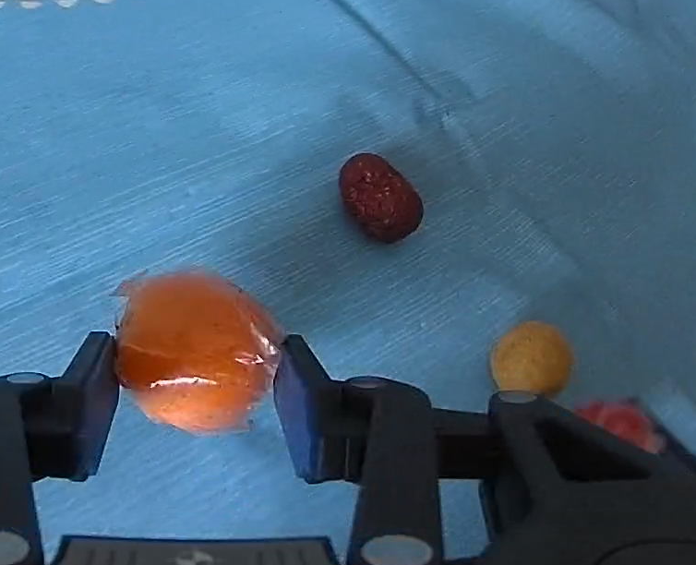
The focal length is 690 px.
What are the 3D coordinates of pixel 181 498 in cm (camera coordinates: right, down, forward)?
(-4.2, 5.9, 17.5)

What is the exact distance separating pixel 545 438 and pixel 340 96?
0.189 m

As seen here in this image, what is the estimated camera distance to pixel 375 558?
66 millimetres

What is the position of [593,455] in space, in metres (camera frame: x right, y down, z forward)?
(0.035, 0.025, 0.091)

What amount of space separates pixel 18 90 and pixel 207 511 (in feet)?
0.525

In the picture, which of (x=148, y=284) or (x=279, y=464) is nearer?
(x=148, y=284)

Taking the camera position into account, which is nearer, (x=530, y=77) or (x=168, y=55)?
(x=168, y=55)

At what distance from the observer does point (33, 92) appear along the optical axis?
0.724 ft

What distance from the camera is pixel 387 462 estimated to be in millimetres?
85

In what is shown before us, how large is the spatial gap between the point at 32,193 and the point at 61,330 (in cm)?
5.0

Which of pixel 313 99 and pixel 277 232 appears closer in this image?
pixel 277 232

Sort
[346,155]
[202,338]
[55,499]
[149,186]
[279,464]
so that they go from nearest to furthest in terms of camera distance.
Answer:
[202,338]
[55,499]
[279,464]
[149,186]
[346,155]

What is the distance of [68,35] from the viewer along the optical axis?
23.7cm

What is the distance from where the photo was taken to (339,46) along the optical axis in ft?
0.892

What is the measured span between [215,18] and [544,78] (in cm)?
15.0

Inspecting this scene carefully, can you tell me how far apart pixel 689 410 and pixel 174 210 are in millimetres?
199

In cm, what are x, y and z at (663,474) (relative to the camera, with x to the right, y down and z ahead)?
(4.2, 2.6, 8.1)

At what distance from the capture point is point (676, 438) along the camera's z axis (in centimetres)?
22.3

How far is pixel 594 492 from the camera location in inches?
3.02

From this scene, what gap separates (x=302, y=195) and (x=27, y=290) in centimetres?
9.6

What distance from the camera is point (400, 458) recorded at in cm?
8.7

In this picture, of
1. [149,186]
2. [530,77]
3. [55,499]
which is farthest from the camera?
[530,77]

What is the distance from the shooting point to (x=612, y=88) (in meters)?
0.308
